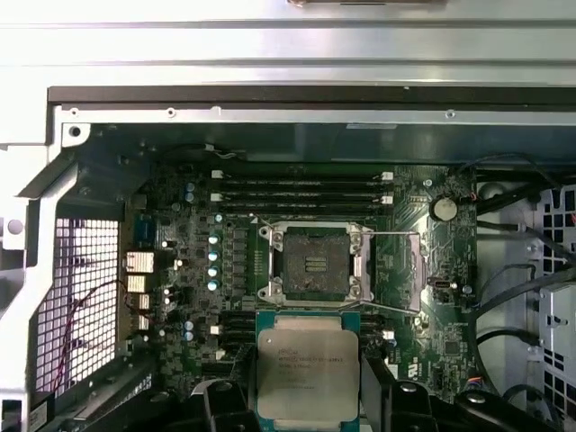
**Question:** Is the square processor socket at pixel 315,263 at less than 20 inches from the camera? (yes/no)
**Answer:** Yes

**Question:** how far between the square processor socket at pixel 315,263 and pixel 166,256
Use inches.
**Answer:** 5.4 inches

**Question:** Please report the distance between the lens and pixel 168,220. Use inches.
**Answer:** 12.9 inches

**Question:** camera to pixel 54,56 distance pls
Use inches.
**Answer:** 7.2 inches

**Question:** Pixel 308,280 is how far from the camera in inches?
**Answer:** 12.6 inches

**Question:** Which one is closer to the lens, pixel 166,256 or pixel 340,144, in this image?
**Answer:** Pixel 340,144

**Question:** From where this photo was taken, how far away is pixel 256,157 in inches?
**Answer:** 12.8 inches

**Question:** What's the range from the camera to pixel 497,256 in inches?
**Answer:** 13.0 inches

